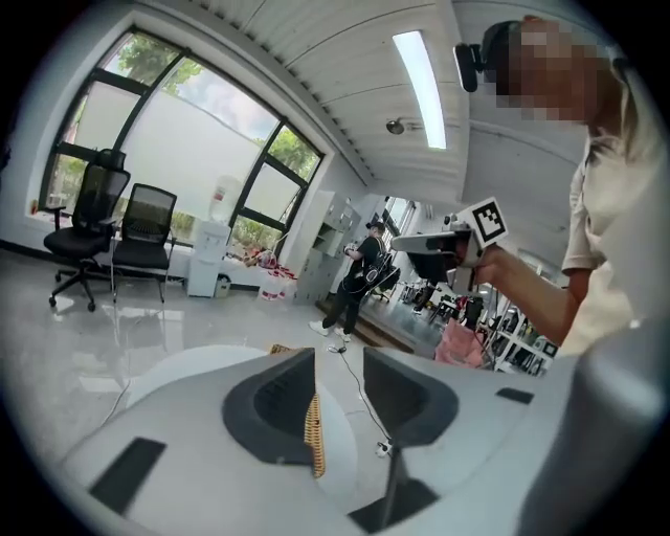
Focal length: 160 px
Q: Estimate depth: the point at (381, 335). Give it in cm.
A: 241.9 cm.
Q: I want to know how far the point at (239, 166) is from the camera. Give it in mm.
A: 1721 mm.
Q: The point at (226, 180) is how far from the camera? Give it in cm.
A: 128.4 cm.
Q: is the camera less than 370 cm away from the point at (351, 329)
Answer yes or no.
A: Yes.
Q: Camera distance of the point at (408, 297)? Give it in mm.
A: 5921 mm.
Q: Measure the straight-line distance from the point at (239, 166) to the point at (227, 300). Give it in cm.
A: 178.2 cm.
